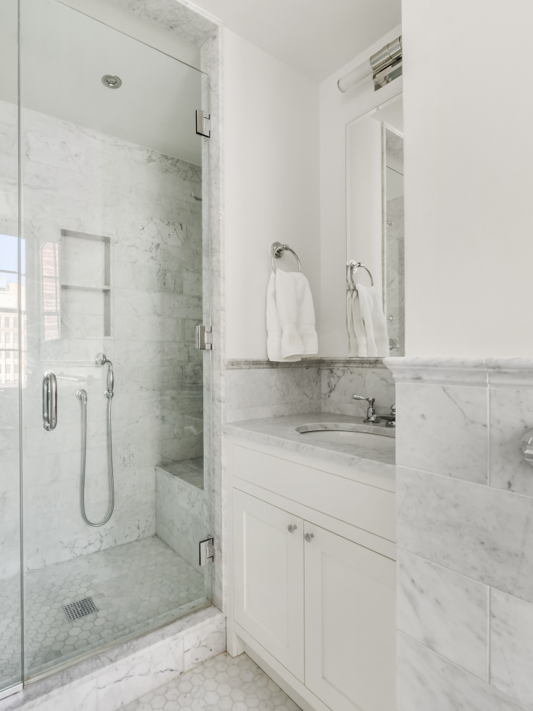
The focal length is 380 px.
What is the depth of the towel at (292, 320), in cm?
157.0
